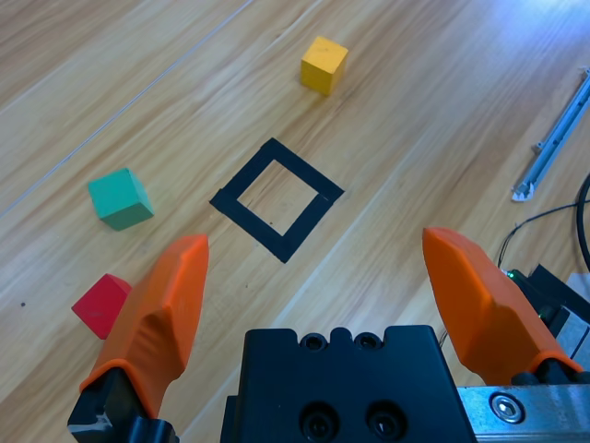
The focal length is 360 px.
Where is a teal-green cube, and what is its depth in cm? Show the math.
Pixel: (121, 197)
Edge pixels: (109, 173), (130, 225)
Size in the image = √((130 - 109)² + (225 - 173)²) = 56 px
Actual size ≈ 5.4 cm
Depth = focal length × actual size / size in the image = 360 × 5.4 / 56 = 34.7 cm
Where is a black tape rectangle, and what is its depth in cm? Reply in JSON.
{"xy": [275, 197], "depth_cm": 38.4}
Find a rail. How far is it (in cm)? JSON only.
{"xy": [555, 138], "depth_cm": 41.3}
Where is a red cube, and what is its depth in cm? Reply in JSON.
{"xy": [100, 305], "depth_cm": 30.6}
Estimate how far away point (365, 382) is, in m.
0.070
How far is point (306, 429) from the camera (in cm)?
6.4
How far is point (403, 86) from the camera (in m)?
0.436
